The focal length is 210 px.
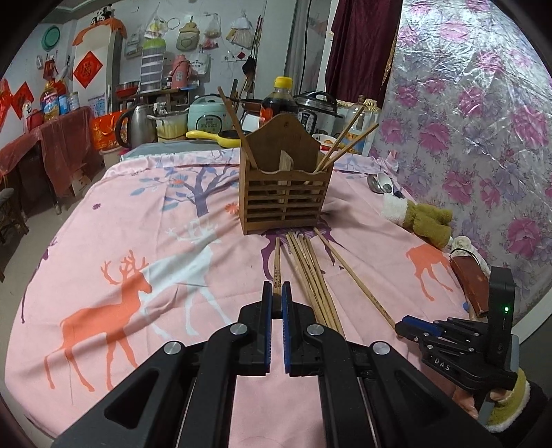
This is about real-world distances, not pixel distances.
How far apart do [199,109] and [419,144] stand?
89.5 cm

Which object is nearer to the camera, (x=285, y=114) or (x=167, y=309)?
(x=167, y=309)

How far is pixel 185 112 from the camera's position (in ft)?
2.62

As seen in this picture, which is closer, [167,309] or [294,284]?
[167,309]

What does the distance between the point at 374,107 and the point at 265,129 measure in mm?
640

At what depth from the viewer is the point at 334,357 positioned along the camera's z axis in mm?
61

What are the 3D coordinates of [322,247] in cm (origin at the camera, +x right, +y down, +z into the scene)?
(7.6, 2.2, 35.6)

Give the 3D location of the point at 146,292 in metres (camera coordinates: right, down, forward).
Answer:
(-0.176, 0.078, 0.239)

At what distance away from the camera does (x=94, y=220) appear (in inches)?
12.88

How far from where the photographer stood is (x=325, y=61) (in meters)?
1.00

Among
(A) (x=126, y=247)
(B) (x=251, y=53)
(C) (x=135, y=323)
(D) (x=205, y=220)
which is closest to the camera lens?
(C) (x=135, y=323)

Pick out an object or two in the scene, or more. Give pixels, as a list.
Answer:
- fleecy olive cuff (506, 410)

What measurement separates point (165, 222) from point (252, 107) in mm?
730

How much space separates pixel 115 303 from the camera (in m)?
0.21

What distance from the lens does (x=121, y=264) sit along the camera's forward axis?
0.26 m

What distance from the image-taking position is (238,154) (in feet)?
2.06

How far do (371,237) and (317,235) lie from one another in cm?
11.6

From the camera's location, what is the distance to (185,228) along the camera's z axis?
0.34 meters
